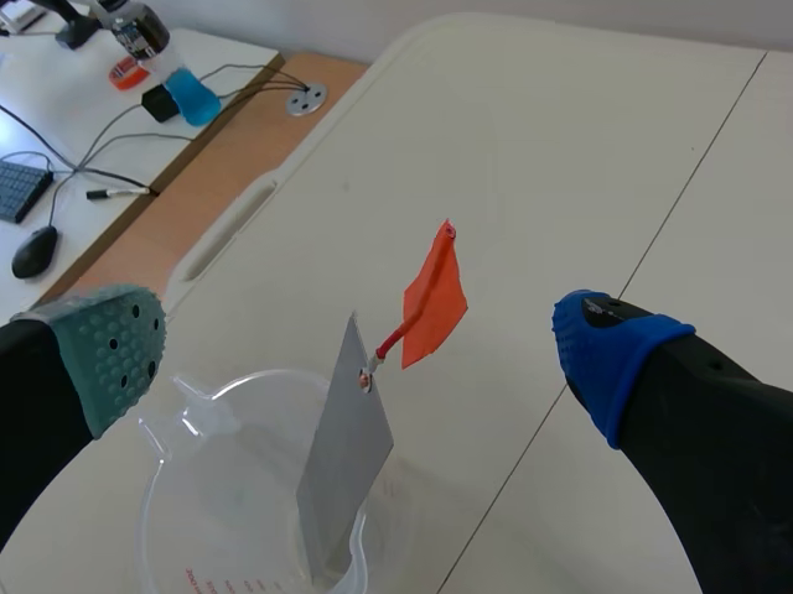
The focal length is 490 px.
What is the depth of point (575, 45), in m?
0.364
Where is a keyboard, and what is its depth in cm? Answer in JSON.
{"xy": [22, 185], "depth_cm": 89.4}
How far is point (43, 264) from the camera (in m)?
0.769
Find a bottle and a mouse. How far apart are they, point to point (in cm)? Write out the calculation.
Bottle: pixel (136, 25), depth ≈ 69.5 cm
Mouse: pixel (34, 254), depth ≈ 76.9 cm
Difference across the image ≈ 38.7 cm
Depth difference = 76.9 - 69.5 = 7.4 cm
Total distance = √(difference across the image² + depth difference²) = √(38.7² + 7.4²) = 39.4 cm
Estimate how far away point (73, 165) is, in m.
0.900
